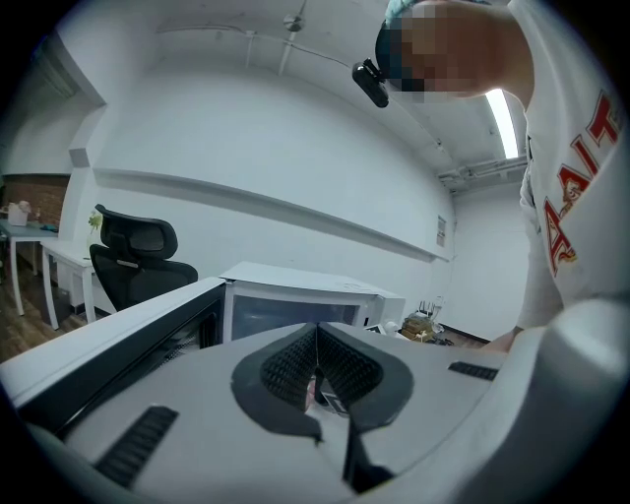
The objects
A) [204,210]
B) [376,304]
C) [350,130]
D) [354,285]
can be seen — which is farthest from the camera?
[350,130]

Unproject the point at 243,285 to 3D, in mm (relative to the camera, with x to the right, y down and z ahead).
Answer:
(-131, 62, 253)

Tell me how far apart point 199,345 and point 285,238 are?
3.960 feet

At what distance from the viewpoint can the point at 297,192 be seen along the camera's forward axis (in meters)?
1.226

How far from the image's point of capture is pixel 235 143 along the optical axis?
3.257 feet

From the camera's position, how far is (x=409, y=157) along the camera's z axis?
182.6 cm

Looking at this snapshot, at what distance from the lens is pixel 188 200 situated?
0.996 m

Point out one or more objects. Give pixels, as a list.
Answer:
- black chair [138, 258]

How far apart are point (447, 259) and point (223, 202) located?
3.723 m

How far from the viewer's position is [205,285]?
0.579ft

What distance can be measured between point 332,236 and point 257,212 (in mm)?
769

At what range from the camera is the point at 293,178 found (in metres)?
1.206

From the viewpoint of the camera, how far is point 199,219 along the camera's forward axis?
1.048m

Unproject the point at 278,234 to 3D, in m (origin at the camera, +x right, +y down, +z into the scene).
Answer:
(-0.338, -0.156, 1.319)

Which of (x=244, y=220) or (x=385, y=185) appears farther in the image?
(x=385, y=185)

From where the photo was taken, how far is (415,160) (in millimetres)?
1902

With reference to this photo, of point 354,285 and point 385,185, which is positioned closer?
point 354,285

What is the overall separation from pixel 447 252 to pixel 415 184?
63.19 inches
